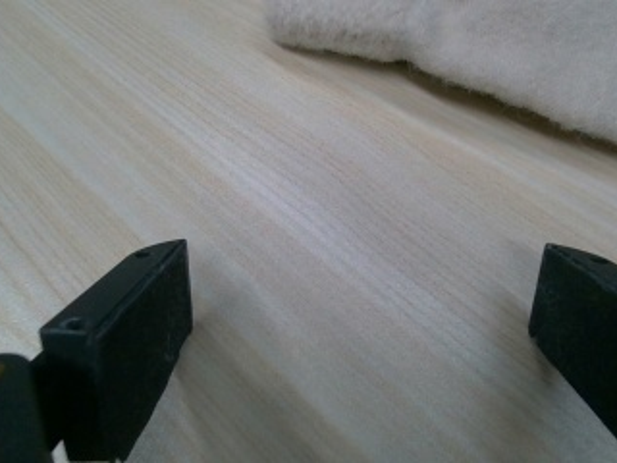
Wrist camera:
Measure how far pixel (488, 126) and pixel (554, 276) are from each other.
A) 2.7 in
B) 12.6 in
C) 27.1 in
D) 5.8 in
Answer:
A
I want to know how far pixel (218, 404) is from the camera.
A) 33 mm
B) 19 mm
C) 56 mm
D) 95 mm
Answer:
D
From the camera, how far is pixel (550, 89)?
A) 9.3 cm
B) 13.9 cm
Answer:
B
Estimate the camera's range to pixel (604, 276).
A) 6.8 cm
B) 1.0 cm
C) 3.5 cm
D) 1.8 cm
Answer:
A
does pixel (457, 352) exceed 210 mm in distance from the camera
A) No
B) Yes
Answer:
A
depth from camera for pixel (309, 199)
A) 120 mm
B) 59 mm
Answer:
A
